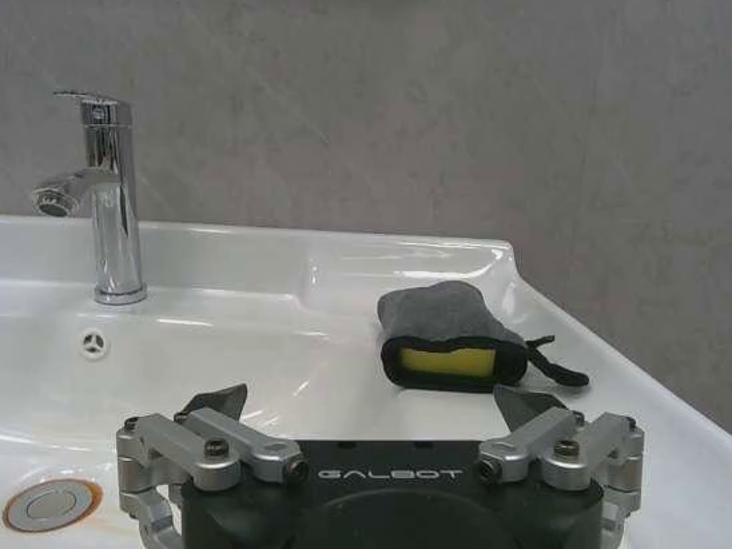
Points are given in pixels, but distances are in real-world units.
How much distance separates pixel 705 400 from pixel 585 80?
16.14 inches

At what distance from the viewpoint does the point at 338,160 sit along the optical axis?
55.6 centimetres

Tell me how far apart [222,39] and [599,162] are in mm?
420

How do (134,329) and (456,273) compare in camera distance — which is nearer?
(134,329)

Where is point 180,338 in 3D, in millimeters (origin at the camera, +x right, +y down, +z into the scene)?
(-168, 58, 461)

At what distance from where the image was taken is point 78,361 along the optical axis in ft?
1.50

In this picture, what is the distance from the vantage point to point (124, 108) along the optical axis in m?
0.46

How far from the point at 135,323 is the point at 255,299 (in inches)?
4.79

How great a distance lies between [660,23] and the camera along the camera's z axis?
0.54m

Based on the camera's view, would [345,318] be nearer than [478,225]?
Yes

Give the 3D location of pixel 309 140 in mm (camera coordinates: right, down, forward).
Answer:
(-61, -142, 550)

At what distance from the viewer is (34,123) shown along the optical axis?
1.743 feet

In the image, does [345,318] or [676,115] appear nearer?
[345,318]

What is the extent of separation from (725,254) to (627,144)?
6.91 inches

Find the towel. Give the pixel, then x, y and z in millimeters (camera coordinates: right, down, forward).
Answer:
(446, 331), at (54, 39, 354)

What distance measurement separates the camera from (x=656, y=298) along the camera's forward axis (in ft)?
2.00

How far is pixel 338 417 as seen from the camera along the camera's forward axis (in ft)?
1.30

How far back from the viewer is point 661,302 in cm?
61.0
